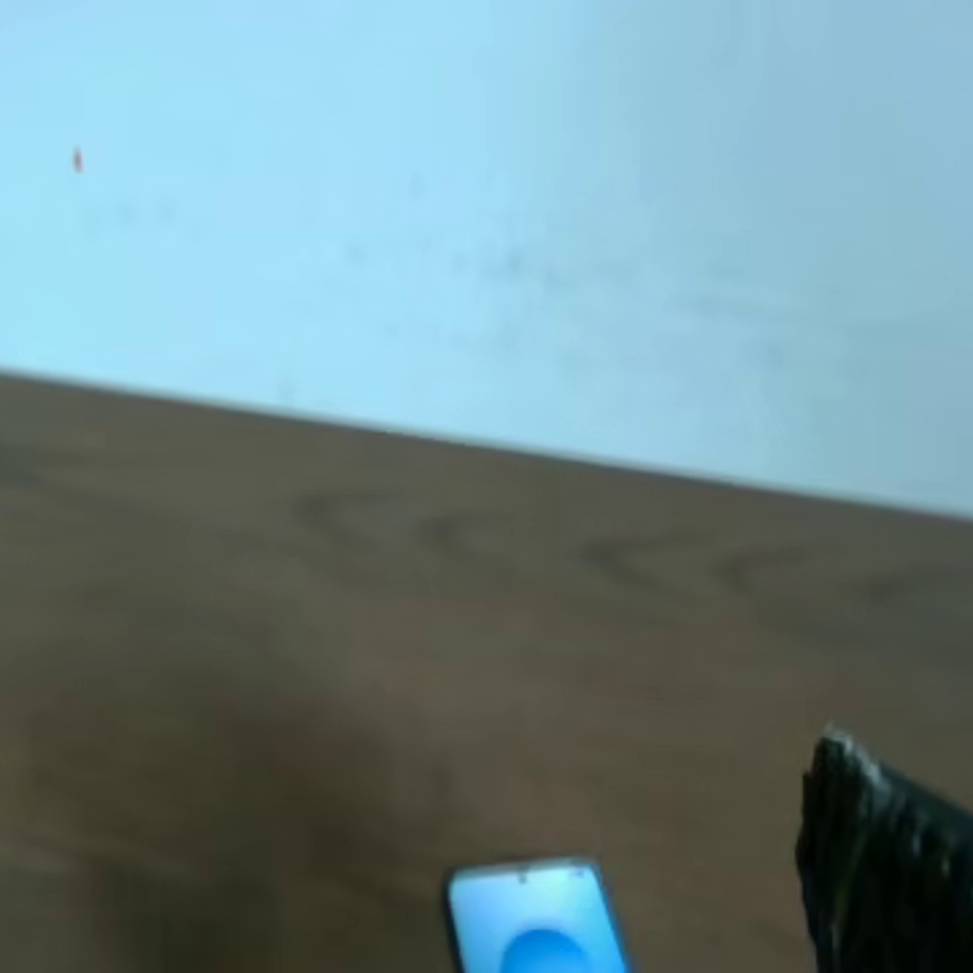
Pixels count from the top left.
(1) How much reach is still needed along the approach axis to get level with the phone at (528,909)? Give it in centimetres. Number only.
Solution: 19.7
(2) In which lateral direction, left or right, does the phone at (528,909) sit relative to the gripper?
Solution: right
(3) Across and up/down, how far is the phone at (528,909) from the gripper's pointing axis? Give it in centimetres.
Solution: 6.0 right and 26.8 down
